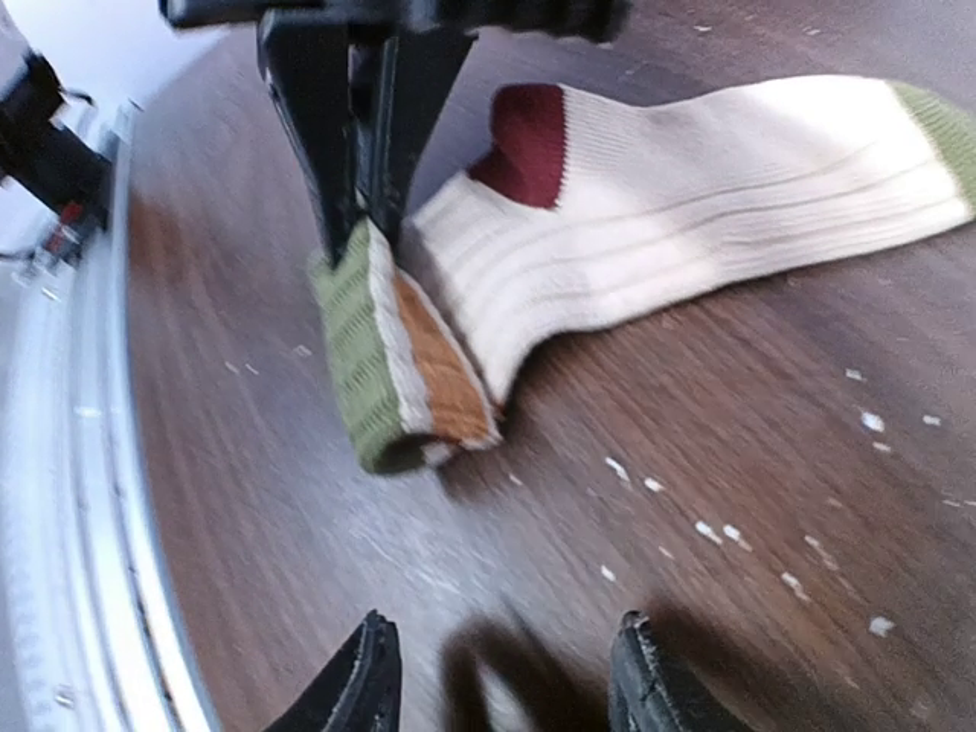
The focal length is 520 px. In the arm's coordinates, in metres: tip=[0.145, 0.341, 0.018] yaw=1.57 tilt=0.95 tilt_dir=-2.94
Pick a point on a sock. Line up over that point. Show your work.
Sock: at (607, 212)
Where the gripper would land: (518, 638)
Error right in the picture: about 0.032 m
Error up in the picture: about 0.107 m
Picture right, in the arm's axes = (cos(yaw), sin(yaw)) = (cos(1.57), sin(1.57)) = (0.001, 1.000)
Picture up, in the arm's axes = (-sin(yaw), cos(yaw)) = (-1.000, 0.001)
Move = error right * picture right + error up * picture up = 0.032 * (0.001, 1.000) + 0.107 * (-1.000, 0.001) = (-0.107, 0.032) m
New position = tip + move = (0.145, 0.341) + (-0.107, 0.032) = (0.038, 0.373) m
Length of the move = sqrt((-0.107)^2 + 0.032^2) = 0.112 m
Already lined up (within 0.02 m)? 0.112 >= 0.02, so no
